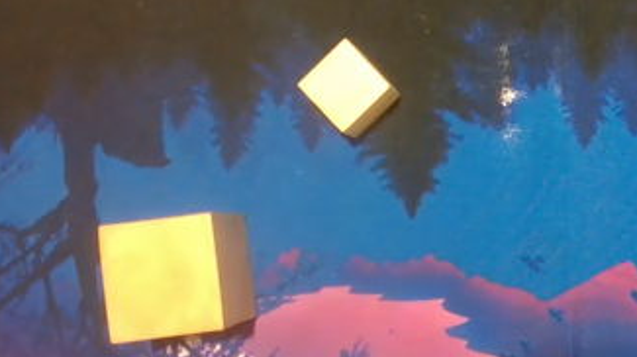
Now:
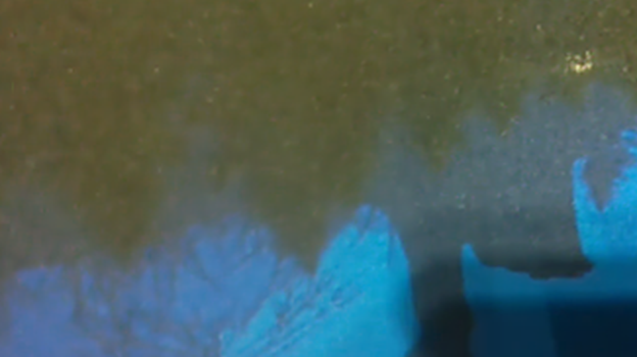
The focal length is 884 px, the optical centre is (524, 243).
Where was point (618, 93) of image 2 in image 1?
[193, 64]
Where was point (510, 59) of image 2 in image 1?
[133, 40]
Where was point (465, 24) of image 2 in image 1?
[109, 18]
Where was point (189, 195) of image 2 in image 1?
out of view
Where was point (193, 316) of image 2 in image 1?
out of view
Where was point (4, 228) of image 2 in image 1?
out of view
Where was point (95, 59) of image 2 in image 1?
out of view
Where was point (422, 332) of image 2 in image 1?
[68, 192]
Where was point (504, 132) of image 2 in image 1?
[126, 80]
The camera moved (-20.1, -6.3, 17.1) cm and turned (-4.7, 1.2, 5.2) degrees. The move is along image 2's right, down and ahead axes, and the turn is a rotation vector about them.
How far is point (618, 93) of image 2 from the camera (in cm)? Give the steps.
Match in image 1: (193, 64)
Lens distortion: small
Without the rotation = (193, 64) rotated by (4.7, -1.2, -5.2) degrees = (147, 18)
Disparity in x = 147 - 618 = -471 px
Pixels from centre = 147 - 524 = -377 px
Depth = (focal length * move right - pixels from centre * move ahead) / disparity = (884 * (-20.1) - (-377) * 17.1) / (-471) = (-17768.4 - (-6446.7)) / (-471) = -11321.7 / (-471) = 24.0 cm
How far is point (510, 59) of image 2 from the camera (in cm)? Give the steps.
Match in image 1: (133, 40)
Lens distortion: small
Without the rotation = (133, 40) rotated by (4.7, -1.2, -5.2) degrees = (81, -2)
Disparity in x = 81 - 510 = -429 px
Pixels from centre = 81 - 524 = -443 px
Depth = (focal length * move right - pixels from centre * move ahead) / disparity = (884 * (-20.1) - (-443) * 17.1) / (-429) = (-17768.4 - (-7575.3)) / (-429) = -10193.1 / (-429) = 23.8 cm
